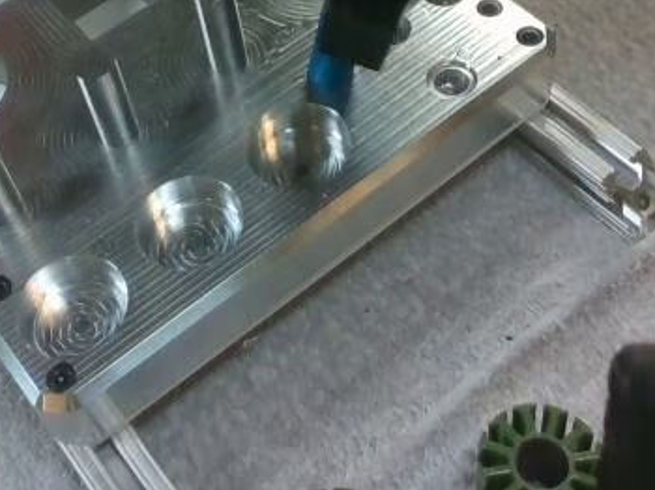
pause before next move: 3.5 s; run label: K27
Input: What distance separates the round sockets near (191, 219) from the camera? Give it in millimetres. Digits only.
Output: 414
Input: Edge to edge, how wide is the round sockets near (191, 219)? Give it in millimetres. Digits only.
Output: 40
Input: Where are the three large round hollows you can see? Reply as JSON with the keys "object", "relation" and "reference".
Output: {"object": "three large round hollows", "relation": "in", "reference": "metal plate"}
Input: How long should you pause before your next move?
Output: 3.5 s
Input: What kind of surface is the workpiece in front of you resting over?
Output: It is over a grey, soft-looking surface like carpet or felt.
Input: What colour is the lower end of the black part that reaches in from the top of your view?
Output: Its lower end is blue.
